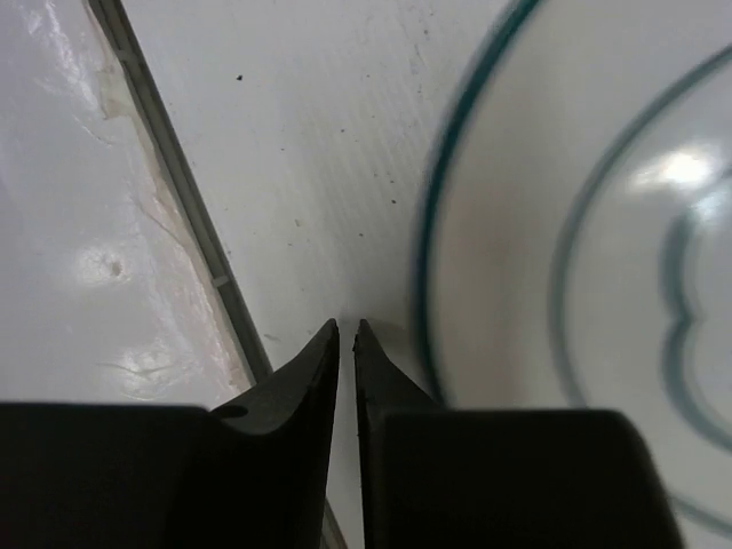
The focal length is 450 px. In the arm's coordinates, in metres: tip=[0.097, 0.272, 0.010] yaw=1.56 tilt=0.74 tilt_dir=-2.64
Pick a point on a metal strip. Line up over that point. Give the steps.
Metal strip: at (183, 195)
Spot straight below the gripper: (348, 330)
Error right in the picture ≈ -0.069 m
Error up in the picture ≈ 0.042 m
Picture right, in the arm's axes = (cos(yaw), sin(yaw)) = (cos(1.56), sin(1.56)) = (0.011, 1.000)
Picture up, in the arm's axes = (-sin(yaw), cos(yaw)) = (-1.000, 0.011)
Move = error right · picture right + error up · picture up = -0.069 · (0.011, 1.000) + 0.042 · (-1.000, 0.011) = (-0.043, -0.069) m
Goal = tip + move = (0.097, 0.272) + (-0.043, -0.069) = (0.054, 0.203) m
Distance to move = √((-0.043)² + (-0.069)²) = 0.081 m
Lined up already (within 0.02 m)? 0.081 ≥ 0.02, so no
